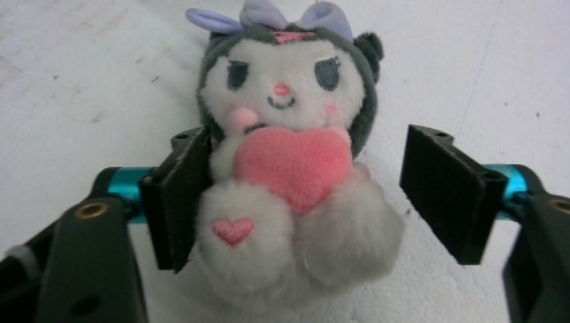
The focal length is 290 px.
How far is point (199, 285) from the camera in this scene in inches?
4.23

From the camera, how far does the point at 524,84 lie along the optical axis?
18.0cm

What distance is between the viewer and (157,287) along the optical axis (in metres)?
0.10

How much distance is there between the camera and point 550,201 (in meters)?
0.07

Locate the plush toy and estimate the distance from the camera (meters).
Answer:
(292, 155), 0.077 meters

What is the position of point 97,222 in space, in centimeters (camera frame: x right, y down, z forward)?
(-4.0, 1.3, 6.1)

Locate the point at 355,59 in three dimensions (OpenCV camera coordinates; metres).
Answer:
(0.024, -0.034, 0.098)

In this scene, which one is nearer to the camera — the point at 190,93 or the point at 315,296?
the point at 315,296

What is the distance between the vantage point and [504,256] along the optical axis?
131 mm

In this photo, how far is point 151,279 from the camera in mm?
106

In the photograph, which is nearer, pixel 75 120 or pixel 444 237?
pixel 444 237

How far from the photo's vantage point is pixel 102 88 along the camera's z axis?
0.14m

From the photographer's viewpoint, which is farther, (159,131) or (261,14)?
(159,131)

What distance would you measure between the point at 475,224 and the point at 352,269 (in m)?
0.04

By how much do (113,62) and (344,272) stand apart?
0.475 feet

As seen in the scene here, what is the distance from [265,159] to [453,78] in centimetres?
15.1

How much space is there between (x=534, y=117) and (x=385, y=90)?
91mm

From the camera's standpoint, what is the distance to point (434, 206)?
0.09 meters
